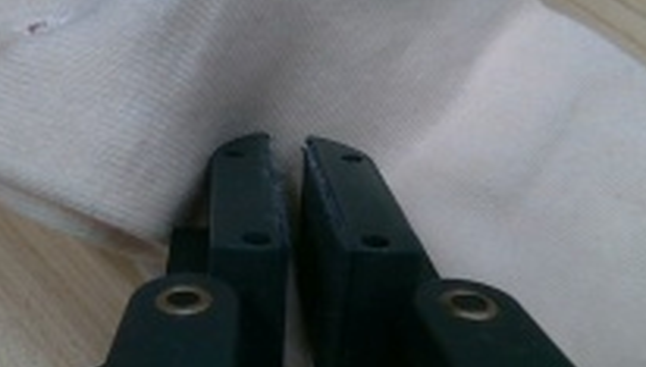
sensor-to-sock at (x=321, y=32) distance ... 9.6 centimeters.
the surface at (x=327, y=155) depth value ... 9.1 centimeters.
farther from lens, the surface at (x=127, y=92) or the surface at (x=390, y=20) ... The surface at (x=390, y=20).
